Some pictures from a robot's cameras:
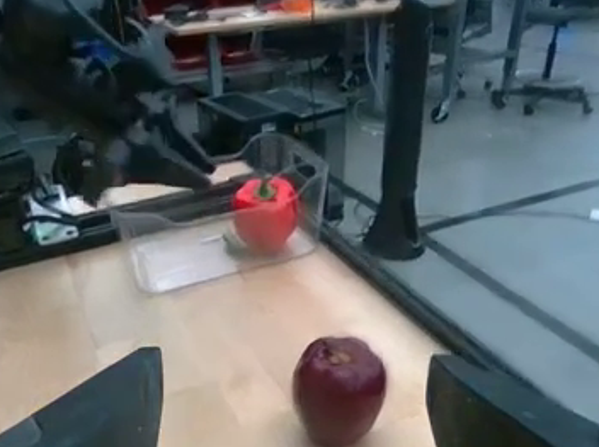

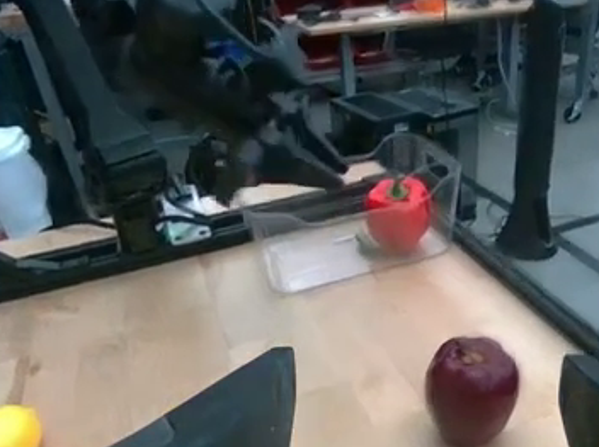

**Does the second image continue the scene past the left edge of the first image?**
yes

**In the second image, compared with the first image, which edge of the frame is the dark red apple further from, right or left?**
left

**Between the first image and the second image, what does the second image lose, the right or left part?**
right

